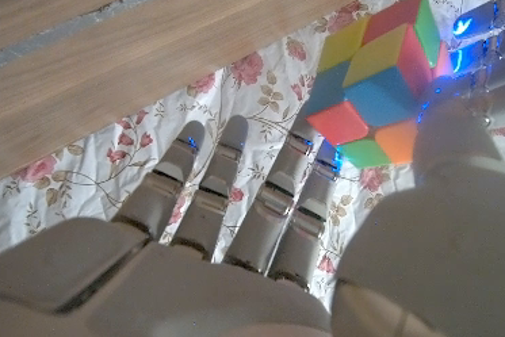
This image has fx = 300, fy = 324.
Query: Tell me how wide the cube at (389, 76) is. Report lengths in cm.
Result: 3.4 cm
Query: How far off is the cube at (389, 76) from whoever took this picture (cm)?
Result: 11.4 cm
